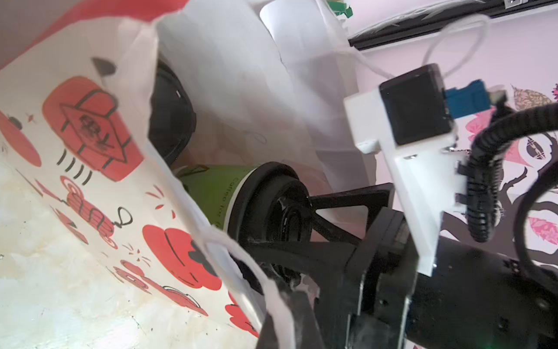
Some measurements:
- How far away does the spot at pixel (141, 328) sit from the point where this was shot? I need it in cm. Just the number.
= 35.3
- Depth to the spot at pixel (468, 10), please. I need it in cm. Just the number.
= 68.2
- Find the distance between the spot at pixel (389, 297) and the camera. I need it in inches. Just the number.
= 5.1
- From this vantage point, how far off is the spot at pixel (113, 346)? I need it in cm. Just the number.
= 33.0
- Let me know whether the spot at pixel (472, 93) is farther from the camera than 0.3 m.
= no
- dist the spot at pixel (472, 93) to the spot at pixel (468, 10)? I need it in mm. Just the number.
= 762
